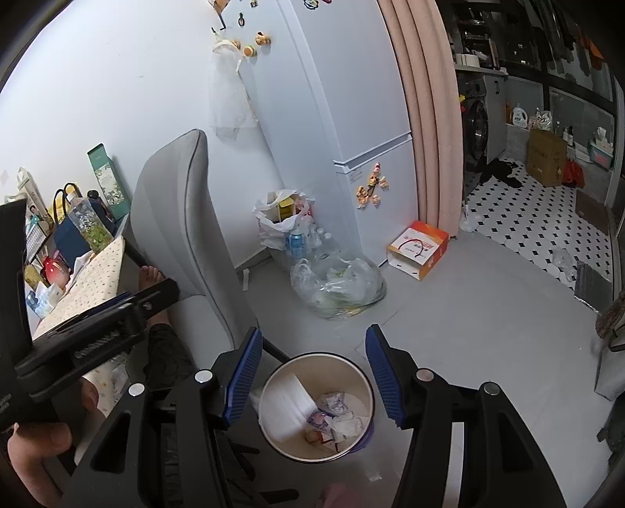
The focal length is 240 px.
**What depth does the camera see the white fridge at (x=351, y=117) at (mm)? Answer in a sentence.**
That's 686 millimeters.

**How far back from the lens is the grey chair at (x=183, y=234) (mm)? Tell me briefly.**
Approximately 365 millimeters.

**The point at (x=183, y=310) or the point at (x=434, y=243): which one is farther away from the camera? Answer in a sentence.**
The point at (x=434, y=243) sits farther back.

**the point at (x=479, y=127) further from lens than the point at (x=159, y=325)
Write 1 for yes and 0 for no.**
1

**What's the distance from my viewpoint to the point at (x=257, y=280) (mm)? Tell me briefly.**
Maybe 1348 millimeters.

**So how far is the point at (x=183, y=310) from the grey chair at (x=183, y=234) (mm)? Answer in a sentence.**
That's roughly 419 millimeters.

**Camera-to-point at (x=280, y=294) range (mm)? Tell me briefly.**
1223 millimeters or so.

